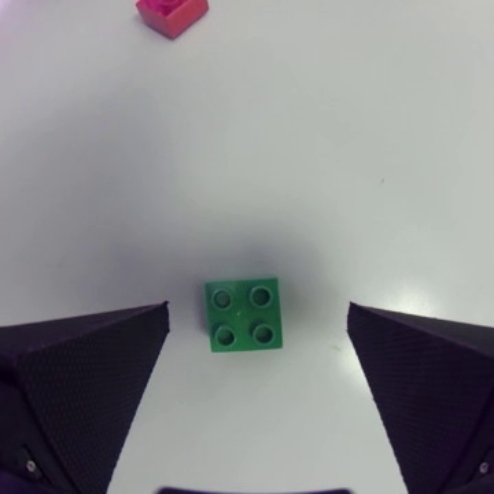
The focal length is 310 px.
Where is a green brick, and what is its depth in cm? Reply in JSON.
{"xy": [244, 316], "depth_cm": 13.1}
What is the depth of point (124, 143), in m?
0.157
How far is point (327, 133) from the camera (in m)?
0.156
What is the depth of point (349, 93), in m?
0.158
